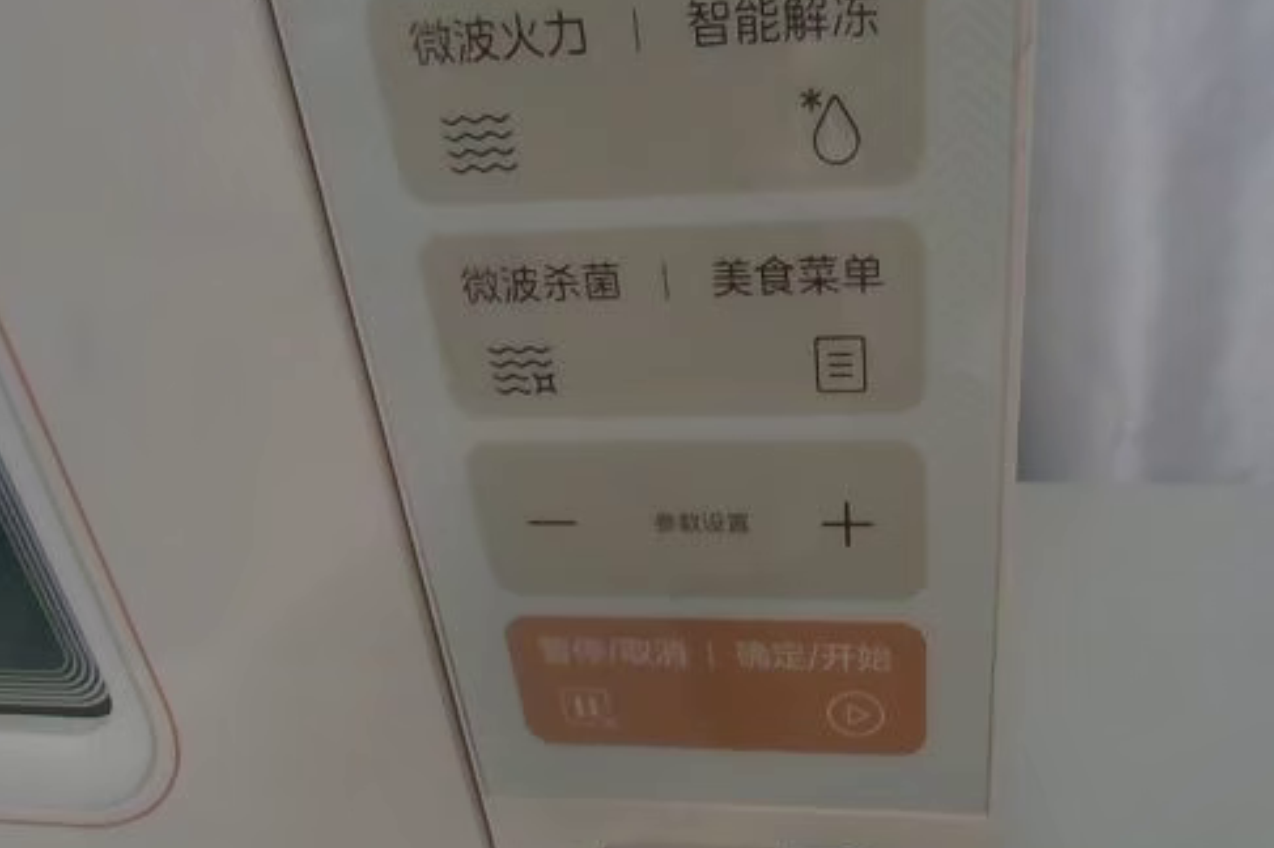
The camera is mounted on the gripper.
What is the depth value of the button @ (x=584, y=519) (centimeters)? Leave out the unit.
13.5
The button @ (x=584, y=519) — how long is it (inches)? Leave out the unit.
2.3
